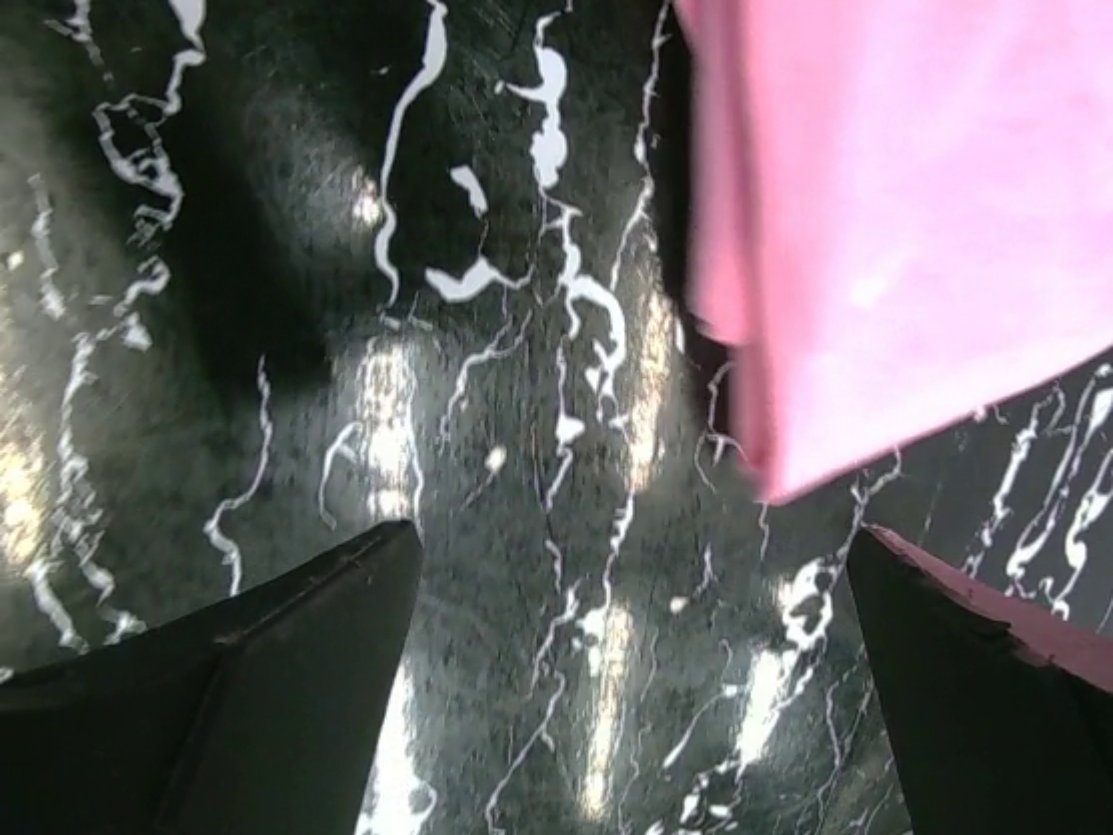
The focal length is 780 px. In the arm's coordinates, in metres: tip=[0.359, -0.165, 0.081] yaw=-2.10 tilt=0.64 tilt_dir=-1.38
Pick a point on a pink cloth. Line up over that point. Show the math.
Pink cloth: at (949, 197)
Where the gripper would land: (513, 418)
Error right in the image ≈ 0.117 m
Error up in the image ≈ 0.051 m
Image right, in the arm's axes = (cos(yaw), sin(yaw)) = (cos(-2.10), sin(-2.10)) = (-0.505, -0.863)
Image up, in the arm's axes = (-sin(yaw), cos(yaw)) = (0.863, -0.505)
Move = error right * image right + error up * image up = 0.117 * (-0.505, -0.863) + 0.051 * (0.863, -0.505) = (-0.015, -0.127) m
Target = tip + move = (0.359, -0.165) + (-0.015, -0.127) = (0.344, -0.292) m
Distance to move = sqrt((-0.015)^2 + (-0.127)^2) = 0.128 m
Lined up already (within 0.02 m)? 0.128 >= 0.02, so no
